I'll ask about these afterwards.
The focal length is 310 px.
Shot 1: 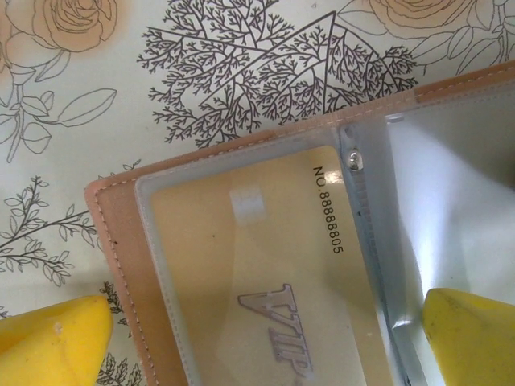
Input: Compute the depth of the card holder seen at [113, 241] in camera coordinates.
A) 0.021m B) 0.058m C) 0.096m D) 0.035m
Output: C) 0.096m
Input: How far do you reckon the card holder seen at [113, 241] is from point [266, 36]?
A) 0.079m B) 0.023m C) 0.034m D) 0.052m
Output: A) 0.079m
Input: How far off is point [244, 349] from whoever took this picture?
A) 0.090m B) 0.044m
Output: A) 0.090m
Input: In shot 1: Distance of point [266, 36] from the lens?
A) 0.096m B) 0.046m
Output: A) 0.096m
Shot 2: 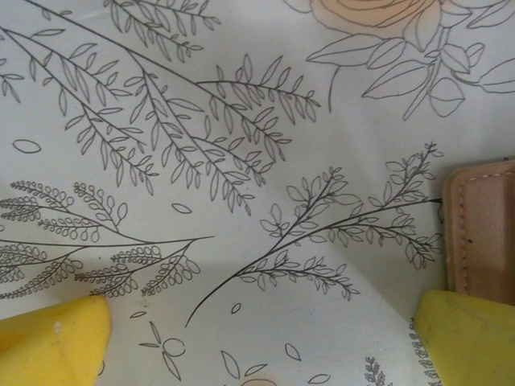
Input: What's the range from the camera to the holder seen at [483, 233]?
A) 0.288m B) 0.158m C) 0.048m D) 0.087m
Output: D) 0.087m
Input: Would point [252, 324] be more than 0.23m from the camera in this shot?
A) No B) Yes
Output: A) No
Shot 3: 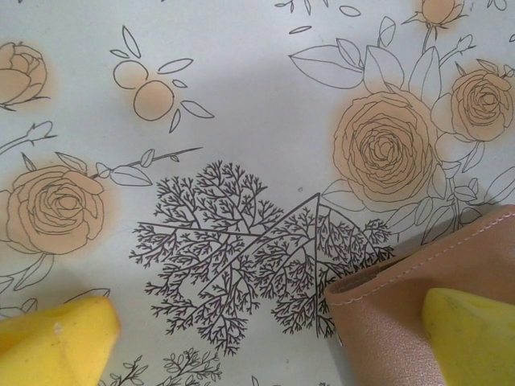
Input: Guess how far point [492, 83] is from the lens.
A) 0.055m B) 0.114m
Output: B) 0.114m
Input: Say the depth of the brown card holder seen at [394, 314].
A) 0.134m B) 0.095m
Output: B) 0.095m
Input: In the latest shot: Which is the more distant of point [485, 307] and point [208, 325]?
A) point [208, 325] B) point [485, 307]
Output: A) point [208, 325]
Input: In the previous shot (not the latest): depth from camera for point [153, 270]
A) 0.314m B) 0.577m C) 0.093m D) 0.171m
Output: C) 0.093m
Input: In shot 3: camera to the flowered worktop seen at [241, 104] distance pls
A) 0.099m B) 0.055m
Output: A) 0.099m
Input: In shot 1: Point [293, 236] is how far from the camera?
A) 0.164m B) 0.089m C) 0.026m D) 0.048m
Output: B) 0.089m
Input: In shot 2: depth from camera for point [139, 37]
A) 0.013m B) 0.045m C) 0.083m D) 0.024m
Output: C) 0.083m
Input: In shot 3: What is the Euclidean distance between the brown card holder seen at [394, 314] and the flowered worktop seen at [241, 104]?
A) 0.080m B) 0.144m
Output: A) 0.080m
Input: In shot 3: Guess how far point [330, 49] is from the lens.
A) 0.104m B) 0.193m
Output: A) 0.104m
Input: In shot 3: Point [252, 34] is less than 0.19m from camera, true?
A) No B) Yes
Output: B) Yes
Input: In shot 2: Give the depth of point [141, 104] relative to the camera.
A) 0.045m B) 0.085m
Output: B) 0.085m
